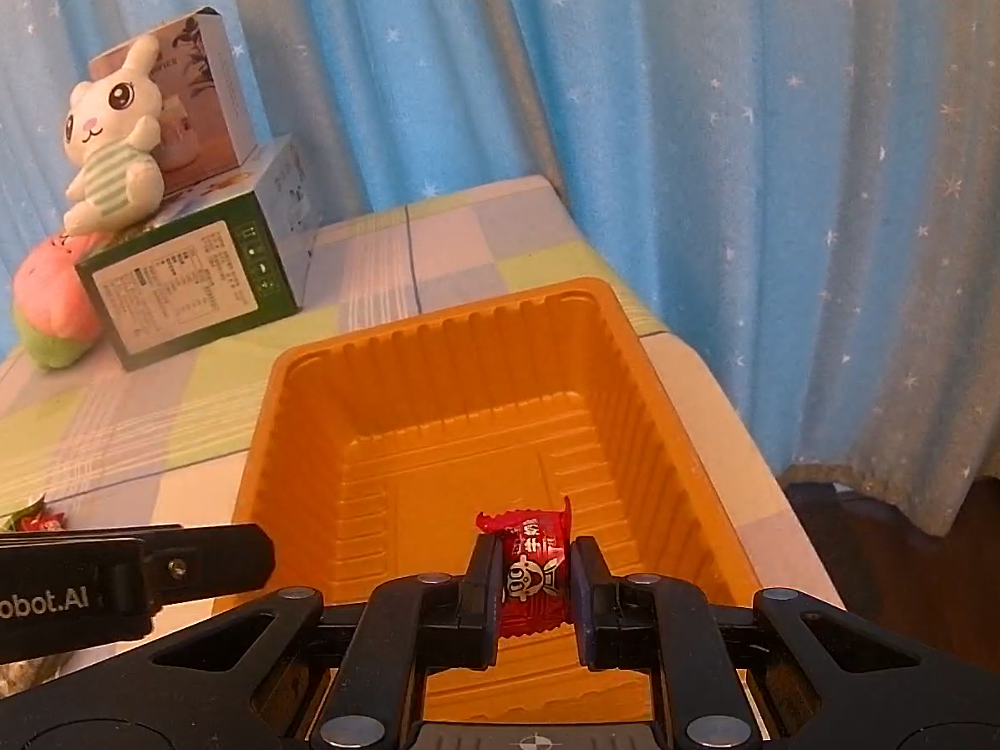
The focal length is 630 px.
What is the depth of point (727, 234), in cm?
80.4
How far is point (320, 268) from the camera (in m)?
0.637
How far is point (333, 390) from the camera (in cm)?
39.0
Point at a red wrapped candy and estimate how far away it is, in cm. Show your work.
Location: (530, 573)
Endpoints: (522, 510), (545, 631)
Apparent size = sqrt((545 - 522)^2 + (631 - 510)^2) = 123 px
Actual size ≈ 2.8 cm
Depth = focal length * actual size / apparent size = 630 * 2.8 / 123 = 14.3 cm
